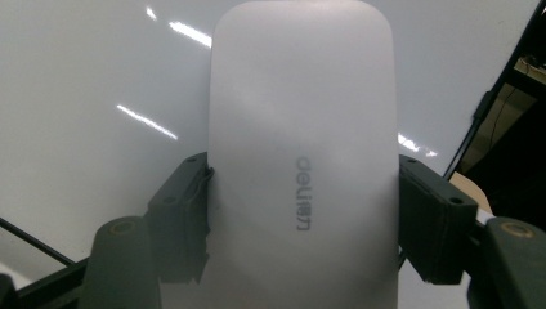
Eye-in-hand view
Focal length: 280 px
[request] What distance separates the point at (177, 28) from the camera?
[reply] approx. 12.2 cm
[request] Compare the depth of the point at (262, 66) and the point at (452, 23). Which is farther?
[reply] the point at (452, 23)
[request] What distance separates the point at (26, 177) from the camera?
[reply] approx. 11.9 cm
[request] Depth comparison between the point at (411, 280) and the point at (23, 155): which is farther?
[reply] the point at (411, 280)
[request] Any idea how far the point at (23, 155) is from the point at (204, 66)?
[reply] approx. 8.7 cm
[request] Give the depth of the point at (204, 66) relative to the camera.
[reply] approx. 12.0 cm
